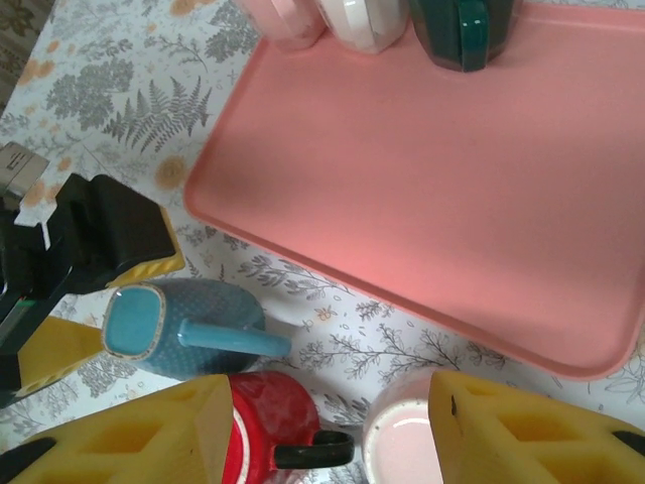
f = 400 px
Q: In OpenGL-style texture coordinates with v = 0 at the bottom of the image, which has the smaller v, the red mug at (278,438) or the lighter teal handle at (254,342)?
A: The red mug
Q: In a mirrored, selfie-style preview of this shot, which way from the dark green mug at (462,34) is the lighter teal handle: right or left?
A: Right
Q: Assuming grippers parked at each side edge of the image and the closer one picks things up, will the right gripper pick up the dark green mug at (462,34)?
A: Yes
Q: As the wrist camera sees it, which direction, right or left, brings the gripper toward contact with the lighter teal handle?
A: Left
